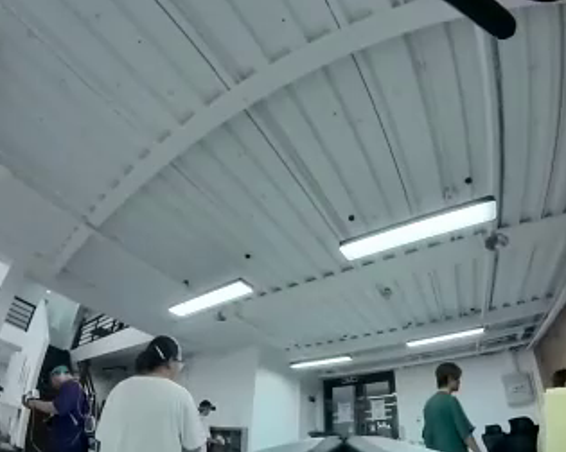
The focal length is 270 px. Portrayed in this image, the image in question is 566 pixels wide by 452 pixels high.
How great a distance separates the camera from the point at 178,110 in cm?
176.7

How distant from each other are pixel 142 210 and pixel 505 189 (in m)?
3.105

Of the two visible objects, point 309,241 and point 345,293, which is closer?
point 309,241

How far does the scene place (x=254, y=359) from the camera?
4.289 m

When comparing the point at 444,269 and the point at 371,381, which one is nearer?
the point at 444,269

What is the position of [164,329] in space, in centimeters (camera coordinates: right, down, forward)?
(-195.7, 154.9, 406.7)

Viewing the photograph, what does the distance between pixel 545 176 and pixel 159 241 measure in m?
3.546

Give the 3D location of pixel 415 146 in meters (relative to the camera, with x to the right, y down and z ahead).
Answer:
(0.876, -0.588, 1.757)

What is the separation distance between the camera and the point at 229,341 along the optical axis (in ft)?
14.866

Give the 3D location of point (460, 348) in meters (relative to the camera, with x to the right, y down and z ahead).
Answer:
(3.359, 2.201, 4.029)

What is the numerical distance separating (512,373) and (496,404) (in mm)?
690

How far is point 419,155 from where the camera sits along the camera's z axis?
179.8cm

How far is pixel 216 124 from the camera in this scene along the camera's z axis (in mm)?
1626

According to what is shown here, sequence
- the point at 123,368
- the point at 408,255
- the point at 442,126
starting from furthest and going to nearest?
1. the point at 123,368
2. the point at 408,255
3. the point at 442,126

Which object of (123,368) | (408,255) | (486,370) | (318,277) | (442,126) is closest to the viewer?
(442,126)

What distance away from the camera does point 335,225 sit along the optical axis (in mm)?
2377

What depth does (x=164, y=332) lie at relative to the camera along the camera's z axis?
404.7 centimetres

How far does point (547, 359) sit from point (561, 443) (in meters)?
5.356

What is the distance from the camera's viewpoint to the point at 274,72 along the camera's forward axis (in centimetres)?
143.1

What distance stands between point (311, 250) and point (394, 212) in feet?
2.874

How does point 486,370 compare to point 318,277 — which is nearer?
point 318,277

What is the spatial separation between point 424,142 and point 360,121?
18.45 inches

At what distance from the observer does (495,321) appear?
3094mm
